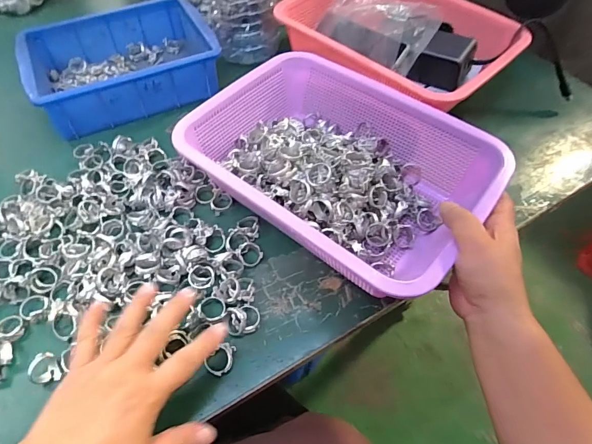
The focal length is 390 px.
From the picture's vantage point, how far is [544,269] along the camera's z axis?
1.304 metres

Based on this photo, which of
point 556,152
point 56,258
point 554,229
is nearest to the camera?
point 56,258

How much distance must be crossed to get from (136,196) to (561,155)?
51.0cm

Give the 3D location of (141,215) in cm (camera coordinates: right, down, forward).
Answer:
(-16.9, -0.7, 41.3)

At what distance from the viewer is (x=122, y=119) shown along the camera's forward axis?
50.9cm

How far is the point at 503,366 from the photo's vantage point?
1.021 feet

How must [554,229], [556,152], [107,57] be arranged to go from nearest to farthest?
[556,152], [107,57], [554,229]

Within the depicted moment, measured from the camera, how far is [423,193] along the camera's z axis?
1.500 feet

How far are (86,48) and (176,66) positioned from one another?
18.1 centimetres

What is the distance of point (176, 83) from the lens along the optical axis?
1.668ft

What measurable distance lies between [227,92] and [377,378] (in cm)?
80.3

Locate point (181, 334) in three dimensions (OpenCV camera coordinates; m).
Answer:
(-0.103, 0.101, 0.344)

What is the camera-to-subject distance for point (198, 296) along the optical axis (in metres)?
0.372

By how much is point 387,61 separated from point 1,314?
19.90 inches

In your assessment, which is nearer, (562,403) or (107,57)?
(562,403)

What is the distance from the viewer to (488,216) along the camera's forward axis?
34.5 cm

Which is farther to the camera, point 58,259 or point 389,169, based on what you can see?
point 389,169

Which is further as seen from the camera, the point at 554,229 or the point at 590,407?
the point at 554,229

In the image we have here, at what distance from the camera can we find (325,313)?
37.4 centimetres

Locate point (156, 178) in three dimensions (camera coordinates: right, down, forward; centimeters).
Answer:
(-16.6, -5.2, 45.1)

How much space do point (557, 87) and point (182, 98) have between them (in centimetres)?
49.8

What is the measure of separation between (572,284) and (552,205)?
974 millimetres

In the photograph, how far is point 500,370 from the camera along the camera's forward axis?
313 millimetres
